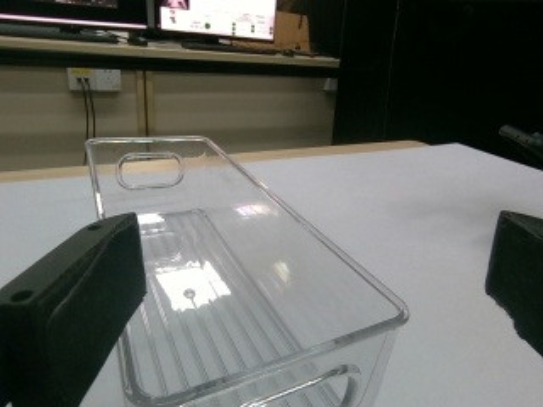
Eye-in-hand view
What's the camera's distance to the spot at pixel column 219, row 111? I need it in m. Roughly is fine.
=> 1.7 m
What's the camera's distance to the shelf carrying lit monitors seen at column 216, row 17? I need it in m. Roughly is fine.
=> 1.8 m
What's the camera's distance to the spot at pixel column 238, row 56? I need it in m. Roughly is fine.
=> 1.2 m
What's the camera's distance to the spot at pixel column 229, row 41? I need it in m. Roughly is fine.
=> 1.9 m
